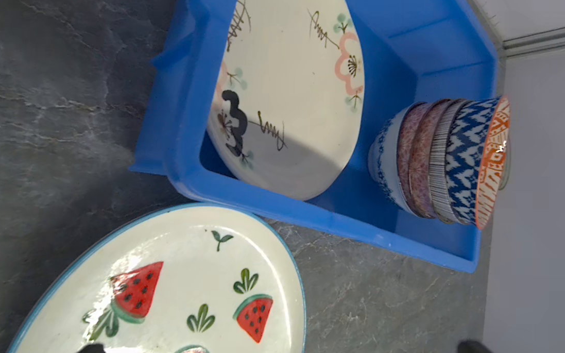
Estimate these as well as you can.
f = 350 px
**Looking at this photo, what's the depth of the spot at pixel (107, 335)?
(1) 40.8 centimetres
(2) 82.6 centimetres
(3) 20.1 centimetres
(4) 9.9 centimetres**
(3)

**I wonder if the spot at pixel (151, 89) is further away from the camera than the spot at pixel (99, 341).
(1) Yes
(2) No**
(1)

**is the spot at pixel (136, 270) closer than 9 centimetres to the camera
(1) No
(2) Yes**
(1)

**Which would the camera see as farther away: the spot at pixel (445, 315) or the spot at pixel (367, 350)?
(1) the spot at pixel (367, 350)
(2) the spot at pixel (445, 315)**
(2)

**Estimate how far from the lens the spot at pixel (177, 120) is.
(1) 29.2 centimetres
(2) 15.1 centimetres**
(2)

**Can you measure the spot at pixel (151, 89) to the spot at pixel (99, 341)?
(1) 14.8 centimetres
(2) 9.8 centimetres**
(1)

